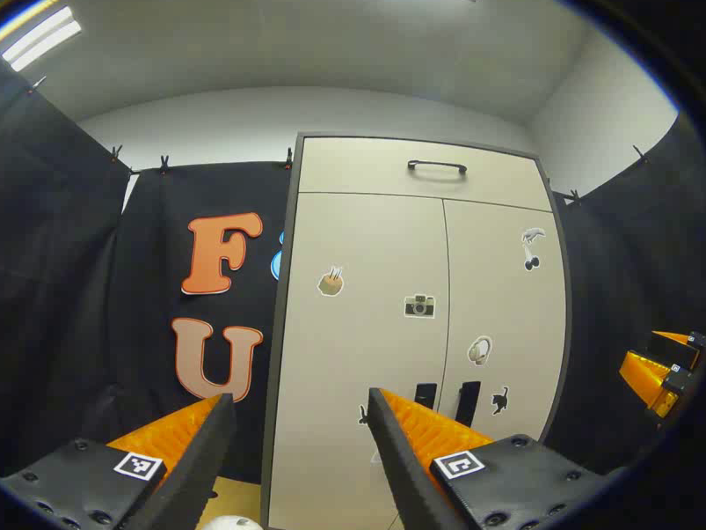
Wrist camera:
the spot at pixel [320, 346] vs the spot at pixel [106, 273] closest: the spot at pixel [320, 346]
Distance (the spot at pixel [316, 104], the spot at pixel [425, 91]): 105.3 centimetres
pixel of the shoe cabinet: [414, 333]
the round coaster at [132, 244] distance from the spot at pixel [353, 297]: not in the image
